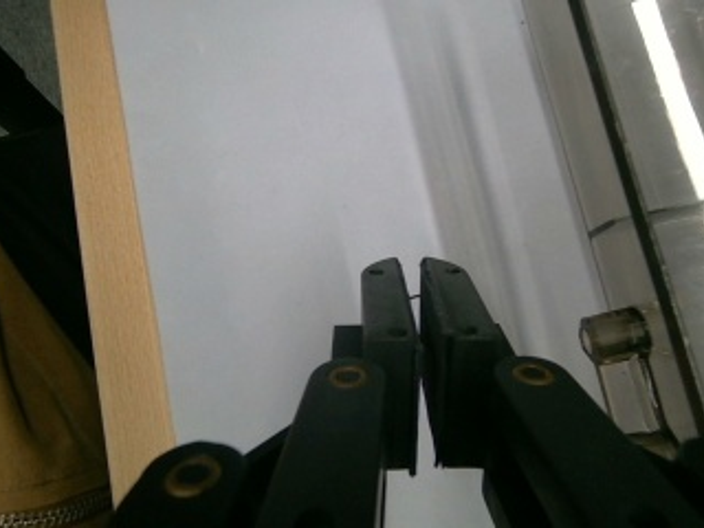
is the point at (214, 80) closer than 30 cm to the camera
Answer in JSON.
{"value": true}
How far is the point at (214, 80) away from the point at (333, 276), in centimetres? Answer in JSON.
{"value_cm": 7.7}
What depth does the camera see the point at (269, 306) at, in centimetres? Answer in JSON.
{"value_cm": 15.0}
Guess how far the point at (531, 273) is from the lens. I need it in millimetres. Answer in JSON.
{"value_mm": 144}
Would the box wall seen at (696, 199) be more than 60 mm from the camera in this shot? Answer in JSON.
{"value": true}
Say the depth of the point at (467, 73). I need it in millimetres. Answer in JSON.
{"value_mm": 154}
